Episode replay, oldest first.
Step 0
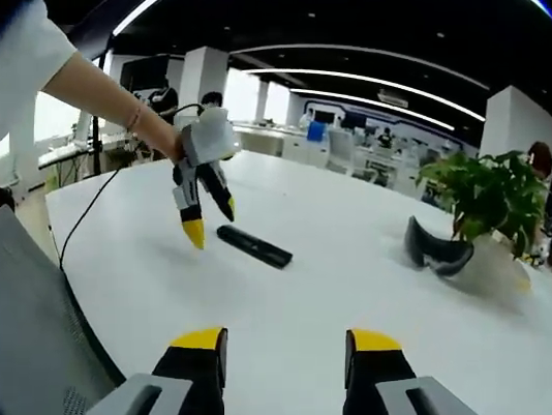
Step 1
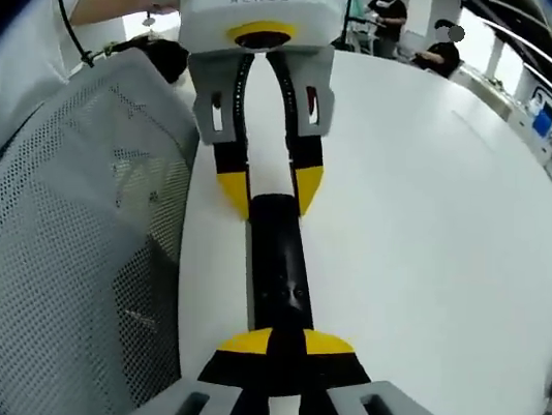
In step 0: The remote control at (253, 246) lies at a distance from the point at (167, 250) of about 5.9 in.
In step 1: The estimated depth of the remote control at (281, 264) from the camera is 5.5 in.
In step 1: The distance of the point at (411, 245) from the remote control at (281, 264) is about 4.7 in.
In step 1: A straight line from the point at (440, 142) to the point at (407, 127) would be 2.5 in long.
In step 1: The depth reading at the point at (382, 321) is 5.0 in.
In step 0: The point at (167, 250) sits 13.0 in from the camera.
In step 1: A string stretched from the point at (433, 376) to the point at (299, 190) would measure 7.2 in.
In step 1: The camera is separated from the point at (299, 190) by 6.1 in.
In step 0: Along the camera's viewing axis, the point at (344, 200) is 27.8 in out.
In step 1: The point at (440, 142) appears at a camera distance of 10.7 in.
